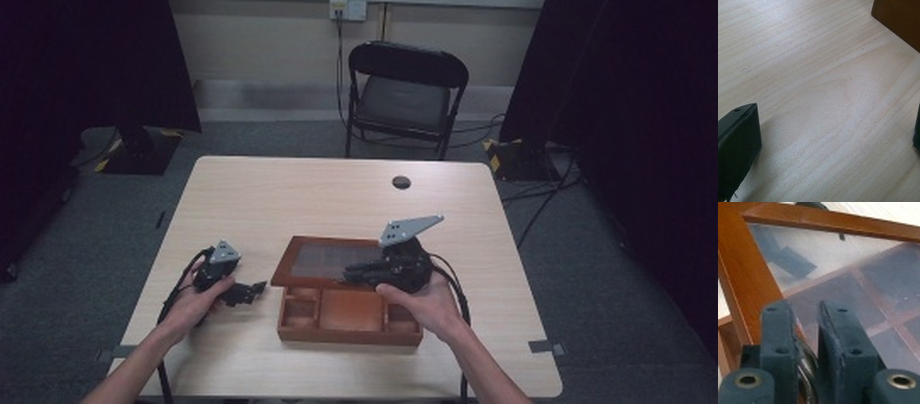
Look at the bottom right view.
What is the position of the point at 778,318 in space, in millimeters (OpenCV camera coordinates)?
(-12, 4, 96)

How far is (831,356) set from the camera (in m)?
0.087

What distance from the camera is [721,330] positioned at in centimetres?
23.9

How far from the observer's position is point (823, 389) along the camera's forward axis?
0.093 meters

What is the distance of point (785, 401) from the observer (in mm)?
81

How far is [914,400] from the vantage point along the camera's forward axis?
6.6 cm

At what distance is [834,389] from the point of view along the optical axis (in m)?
0.083

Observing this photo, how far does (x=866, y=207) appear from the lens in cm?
42.0

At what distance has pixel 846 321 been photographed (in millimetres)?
95

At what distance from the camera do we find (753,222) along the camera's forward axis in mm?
229

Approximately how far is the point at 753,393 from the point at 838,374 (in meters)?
0.023

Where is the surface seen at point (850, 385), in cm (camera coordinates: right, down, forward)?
(0.7, 1.9, 8.0)

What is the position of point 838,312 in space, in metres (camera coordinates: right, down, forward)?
(0.005, 0.003, 0.100)
